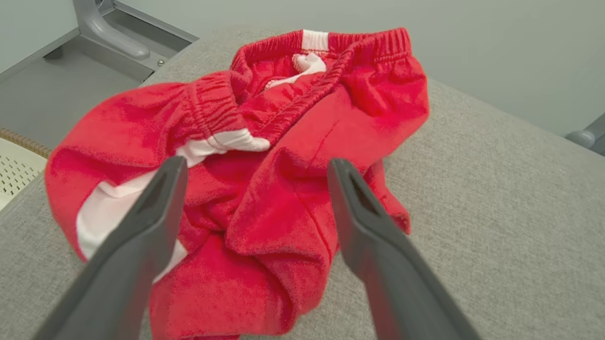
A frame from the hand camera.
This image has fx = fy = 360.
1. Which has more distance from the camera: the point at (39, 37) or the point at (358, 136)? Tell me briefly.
Looks like the point at (39, 37).
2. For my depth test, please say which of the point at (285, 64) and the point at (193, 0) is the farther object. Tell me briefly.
the point at (193, 0)
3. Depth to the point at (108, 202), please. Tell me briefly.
0.127 m or so.
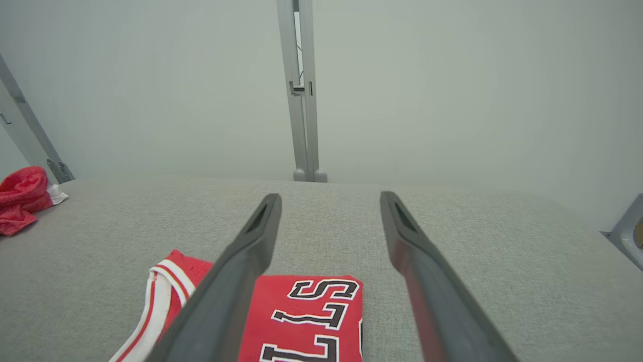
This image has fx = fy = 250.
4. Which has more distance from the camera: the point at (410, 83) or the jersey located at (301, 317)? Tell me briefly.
Looks like the point at (410, 83).
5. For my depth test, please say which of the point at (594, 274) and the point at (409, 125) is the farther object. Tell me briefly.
the point at (409, 125)
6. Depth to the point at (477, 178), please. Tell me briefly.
0.704 m or so.
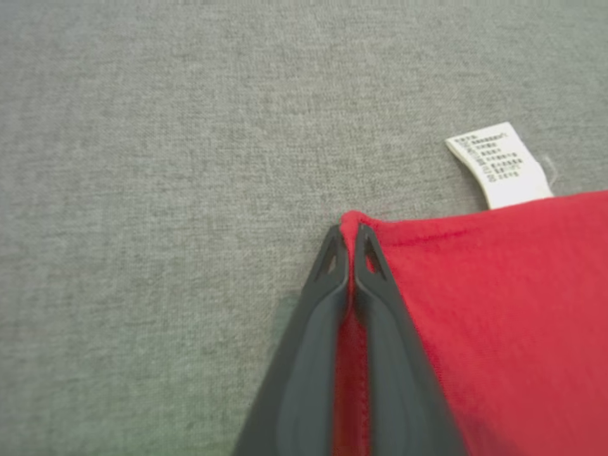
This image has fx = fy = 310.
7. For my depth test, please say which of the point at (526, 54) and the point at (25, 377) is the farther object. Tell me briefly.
the point at (526, 54)
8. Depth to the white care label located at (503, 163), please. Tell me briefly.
0.096 m or so.
